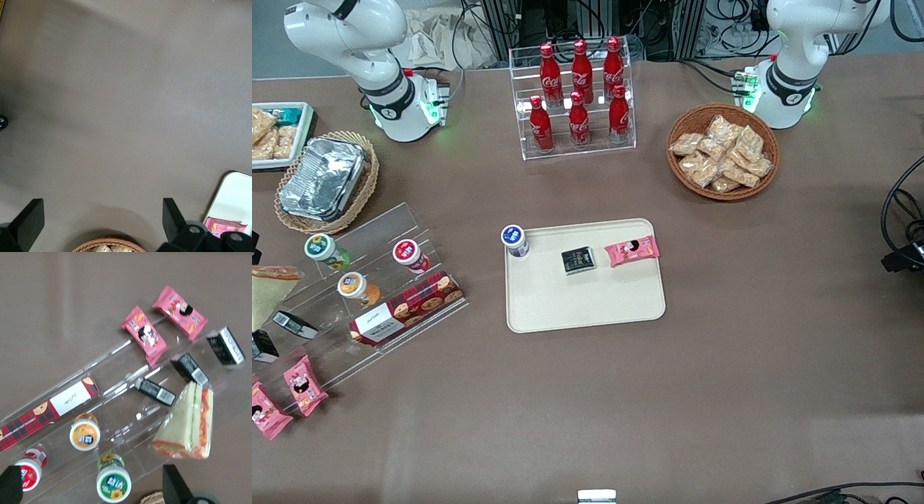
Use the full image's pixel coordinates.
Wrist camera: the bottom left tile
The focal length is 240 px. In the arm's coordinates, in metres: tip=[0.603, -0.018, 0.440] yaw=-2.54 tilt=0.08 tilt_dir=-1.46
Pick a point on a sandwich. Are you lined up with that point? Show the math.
Sandwich: at (187, 425)
Spot straight below the gripper: (100, 395)
Gap right in the picture ~ 0.137 m
Gap up in the picture ~ -0.027 m
Picture right, in the arm's axes = (cos(yaw), sin(yaw)) = (cos(-2.54), sin(-2.54)) = (-0.824, -0.566)
Picture up, in the arm's axes = (-sin(yaw), cos(yaw)) = (0.566, -0.824)
Move = gap right * picture right + gap up * picture up = 0.137 * (-0.824, -0.566) + (-0.027) * (0.566, -0.824) = (-0.128, -0.055) m
Target = tip + move = (0.603, -0.018) + (-0.128, -0.055) = (0.475, -0.073) m
Distance to move = sqrt((-0.128)**2 + (-0.055)**2) = 0.139 m
Lined up (within 0.02 m)? 0.139 >= 0.02, so no
